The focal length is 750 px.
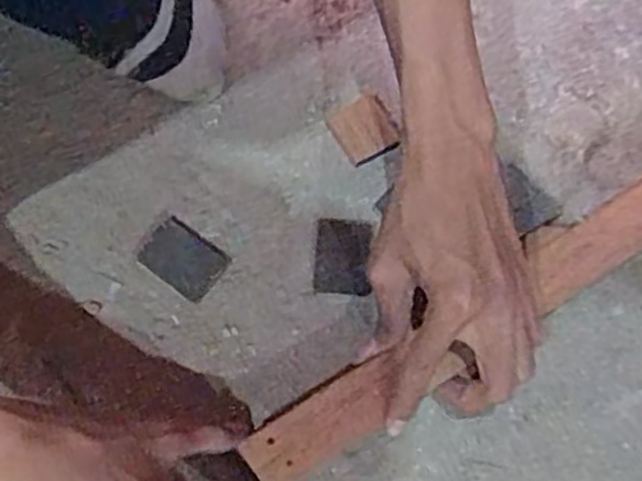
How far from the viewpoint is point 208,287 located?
1.555ft

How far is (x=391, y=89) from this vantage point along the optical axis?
0.542 meters

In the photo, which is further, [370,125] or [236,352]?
[370,125]

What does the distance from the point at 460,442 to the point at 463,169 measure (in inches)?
6.57

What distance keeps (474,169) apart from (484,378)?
0.114 m

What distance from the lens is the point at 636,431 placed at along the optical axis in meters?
0.470

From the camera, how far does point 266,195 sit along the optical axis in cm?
50.4

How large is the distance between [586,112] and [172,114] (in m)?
0.284

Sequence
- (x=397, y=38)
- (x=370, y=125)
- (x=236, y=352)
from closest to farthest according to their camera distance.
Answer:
(x=397, y=38)
(x=236, y=352)
(x=370, y=125)

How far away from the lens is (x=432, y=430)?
0.461 meters

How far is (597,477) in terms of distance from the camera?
46.0cm

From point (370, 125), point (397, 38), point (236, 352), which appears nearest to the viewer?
point (397, 38)

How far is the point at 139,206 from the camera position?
1.583ft

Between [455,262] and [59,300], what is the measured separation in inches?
9.55

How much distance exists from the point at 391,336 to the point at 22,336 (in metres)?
0.227

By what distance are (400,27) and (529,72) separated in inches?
7.12

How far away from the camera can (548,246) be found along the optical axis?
49.8 cm

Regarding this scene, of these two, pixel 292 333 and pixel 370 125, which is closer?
pixel 292 333

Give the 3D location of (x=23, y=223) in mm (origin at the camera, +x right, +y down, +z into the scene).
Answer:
(-197, -11, 473)

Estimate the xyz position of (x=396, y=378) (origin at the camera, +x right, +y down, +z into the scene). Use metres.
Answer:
(0.040, 0.079, 0.431)

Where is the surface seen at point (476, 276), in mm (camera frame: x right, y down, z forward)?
(78, 20, 402)

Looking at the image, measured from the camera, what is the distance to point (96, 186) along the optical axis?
48.5 centimetres

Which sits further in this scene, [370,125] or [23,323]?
[370,125]
